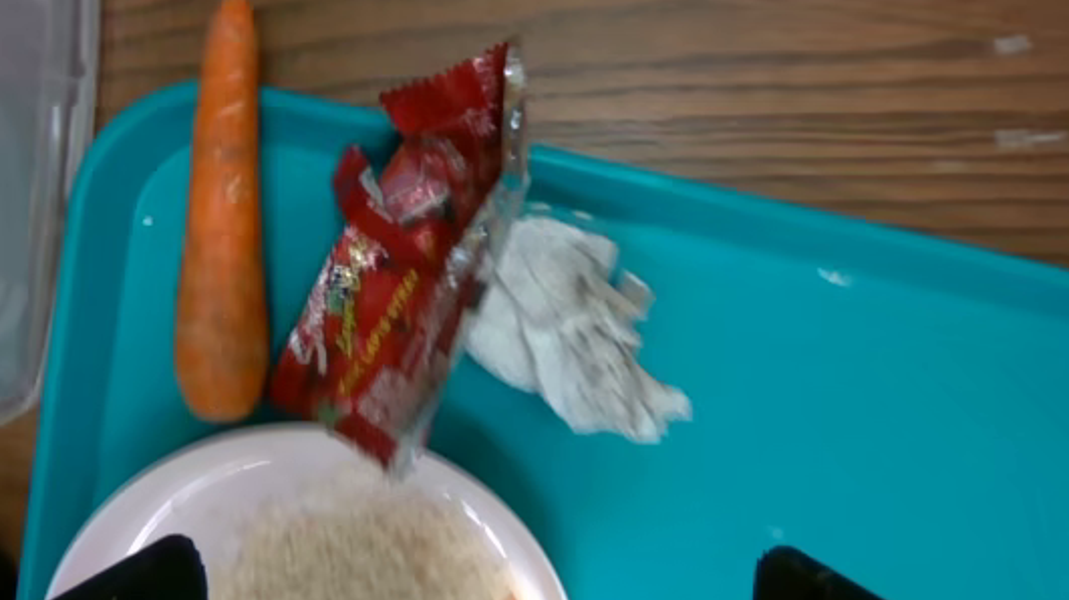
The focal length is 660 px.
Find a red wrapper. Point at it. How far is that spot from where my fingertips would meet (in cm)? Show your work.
Where the fingertips would meet: at (473, 574), depth: about 9.5 cm
Red wrapper: at (373, 341), depth: about 21.4 cm
Forward = object depth - fingertip depth = 21.4 - 9.5 = 11.9 cm
Right of the fingertips: about -3.4 cm
Down from the fingertips: about -3.4 cm
Total distance = sqrt(forward^2 + right^2 + down^2) = sqrt(11.9^2 + (-3.4)^2 + (-3.4)^2) = 12.8 cm
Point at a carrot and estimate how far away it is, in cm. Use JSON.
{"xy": [222, 317], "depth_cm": 19.8}
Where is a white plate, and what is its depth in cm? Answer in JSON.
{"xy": [240, 472], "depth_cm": 22.2}
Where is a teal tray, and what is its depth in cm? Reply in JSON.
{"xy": [892, 361], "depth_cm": 24.1}
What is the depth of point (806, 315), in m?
0.237
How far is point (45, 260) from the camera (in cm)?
21.7
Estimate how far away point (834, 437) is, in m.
0.243
